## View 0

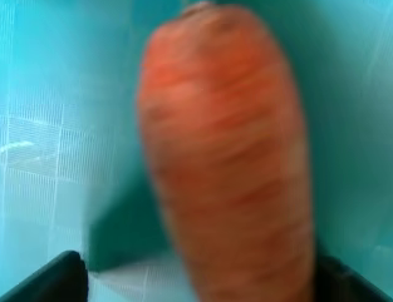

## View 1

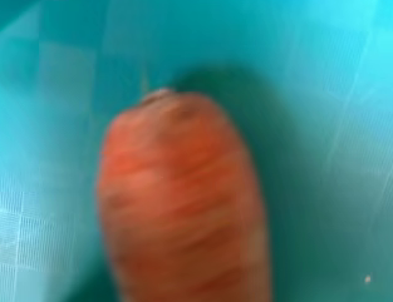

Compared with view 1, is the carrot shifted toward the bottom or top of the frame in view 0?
top
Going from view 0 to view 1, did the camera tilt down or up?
up
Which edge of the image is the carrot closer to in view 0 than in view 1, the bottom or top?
top
